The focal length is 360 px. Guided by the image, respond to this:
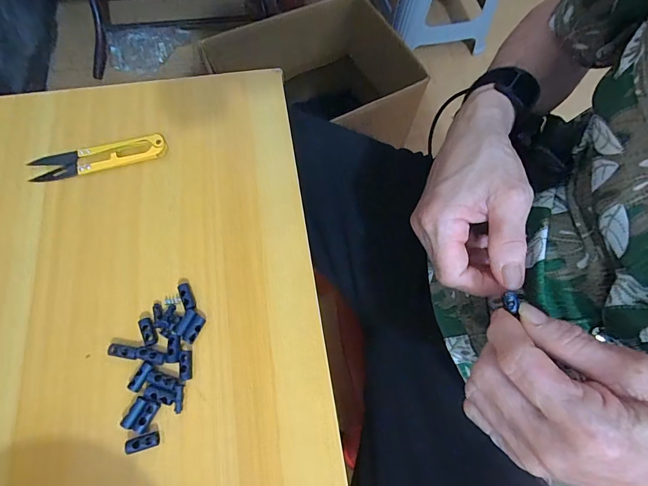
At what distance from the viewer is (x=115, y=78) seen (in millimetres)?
1027

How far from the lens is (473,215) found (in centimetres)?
23.5

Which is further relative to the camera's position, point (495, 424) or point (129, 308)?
point (129, 308)

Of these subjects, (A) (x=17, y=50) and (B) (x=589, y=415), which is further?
(A) (x=17, y=50)

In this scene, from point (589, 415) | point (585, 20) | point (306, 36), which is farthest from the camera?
point (306, 36)

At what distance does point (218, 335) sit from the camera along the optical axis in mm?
243

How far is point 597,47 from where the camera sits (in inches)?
10.58

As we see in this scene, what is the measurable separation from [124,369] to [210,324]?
0.06 m

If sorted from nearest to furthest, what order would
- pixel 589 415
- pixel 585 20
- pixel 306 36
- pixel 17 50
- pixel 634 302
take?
pixel 589 415
pixel 634 302
pixel 585 20
pixel 306 36
pixel 17 50

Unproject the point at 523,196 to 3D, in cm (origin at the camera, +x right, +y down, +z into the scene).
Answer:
(12.4, -2.9, 22.5)

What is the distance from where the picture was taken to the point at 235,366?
23.7 centimetres

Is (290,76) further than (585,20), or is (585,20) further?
(290,76)

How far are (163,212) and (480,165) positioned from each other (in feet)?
0.77

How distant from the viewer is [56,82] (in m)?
1.02

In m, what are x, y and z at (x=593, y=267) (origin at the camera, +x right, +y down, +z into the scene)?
(0.185, 0.017, 0.247)

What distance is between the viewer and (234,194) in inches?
11.51

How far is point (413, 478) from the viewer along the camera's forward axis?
0.982 feet

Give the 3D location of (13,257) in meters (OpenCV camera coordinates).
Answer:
(-0.232, 0.011, 0.269)

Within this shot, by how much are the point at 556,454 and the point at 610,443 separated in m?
0.02

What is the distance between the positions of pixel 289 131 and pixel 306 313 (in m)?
0.16

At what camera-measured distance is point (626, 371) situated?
16.9cm

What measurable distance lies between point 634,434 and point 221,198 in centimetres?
28.0

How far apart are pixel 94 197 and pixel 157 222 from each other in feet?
0.18
